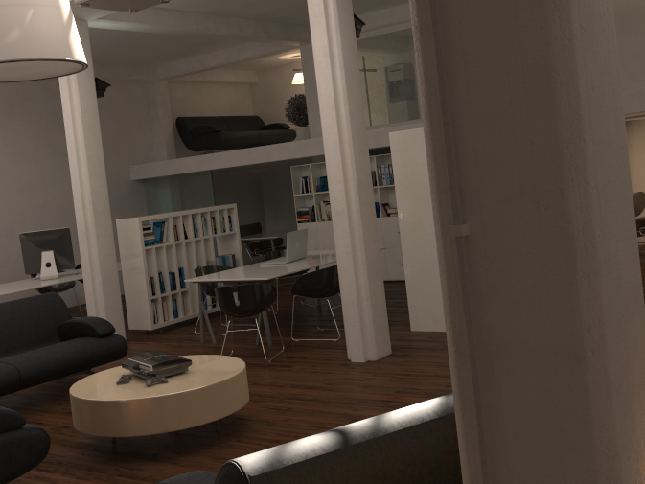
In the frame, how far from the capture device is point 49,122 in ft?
59.7

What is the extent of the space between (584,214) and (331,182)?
8.05 metres

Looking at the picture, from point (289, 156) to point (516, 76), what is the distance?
15.3 meters

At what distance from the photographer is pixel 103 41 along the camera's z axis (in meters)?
16.3

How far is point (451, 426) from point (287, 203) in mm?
19729

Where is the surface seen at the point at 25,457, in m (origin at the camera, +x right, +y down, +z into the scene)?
(-2.24, 1.62, 6.41)

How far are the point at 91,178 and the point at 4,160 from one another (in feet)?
18.2

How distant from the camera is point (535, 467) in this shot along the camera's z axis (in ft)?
6.98

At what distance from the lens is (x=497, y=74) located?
204cm

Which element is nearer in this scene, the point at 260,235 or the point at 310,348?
the point at 310,348

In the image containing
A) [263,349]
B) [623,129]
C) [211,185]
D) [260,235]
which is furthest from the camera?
[260,235]

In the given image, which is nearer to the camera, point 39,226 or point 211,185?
point 39,226

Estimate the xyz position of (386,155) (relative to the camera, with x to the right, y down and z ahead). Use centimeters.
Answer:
(127, -171, 1680)

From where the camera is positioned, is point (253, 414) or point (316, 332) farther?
point (316, 332)

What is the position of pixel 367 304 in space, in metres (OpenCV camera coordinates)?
(0.52, 0.72, 10.02)

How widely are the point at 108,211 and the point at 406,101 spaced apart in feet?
21.8

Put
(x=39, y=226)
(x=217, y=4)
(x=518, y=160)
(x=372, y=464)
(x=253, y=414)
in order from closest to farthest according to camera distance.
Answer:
(x=518, y=160) → (x=372, y=464) → (x=253, y=414) → (x=217, y=4) → (x=39, y=226)

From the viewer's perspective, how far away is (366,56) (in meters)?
17.1

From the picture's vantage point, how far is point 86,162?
41.5 ft

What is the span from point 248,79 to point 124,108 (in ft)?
14.5

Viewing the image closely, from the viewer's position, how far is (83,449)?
7.76 meters

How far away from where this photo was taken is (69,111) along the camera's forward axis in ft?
41.2

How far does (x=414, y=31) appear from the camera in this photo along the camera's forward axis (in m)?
2.18
